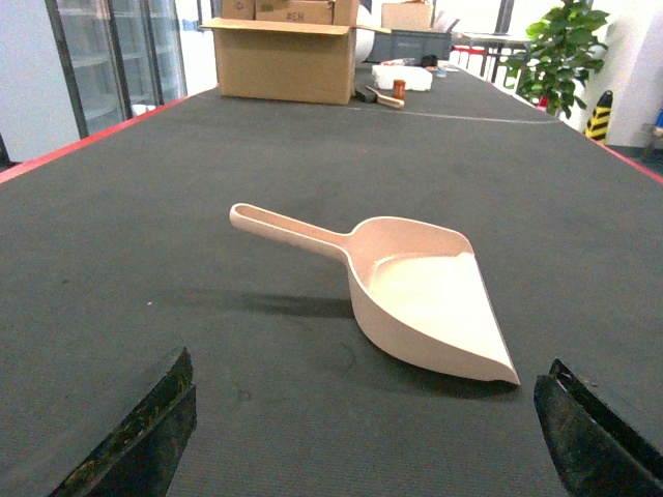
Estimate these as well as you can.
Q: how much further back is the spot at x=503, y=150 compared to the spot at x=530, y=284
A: ~19.7 inches.
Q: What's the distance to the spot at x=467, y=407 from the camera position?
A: ~13.2 inches.
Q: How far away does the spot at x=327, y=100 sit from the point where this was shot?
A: ~57.7 inches.
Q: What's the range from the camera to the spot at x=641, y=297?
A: ~19.1 inches.
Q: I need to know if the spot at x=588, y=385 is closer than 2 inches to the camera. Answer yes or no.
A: No.
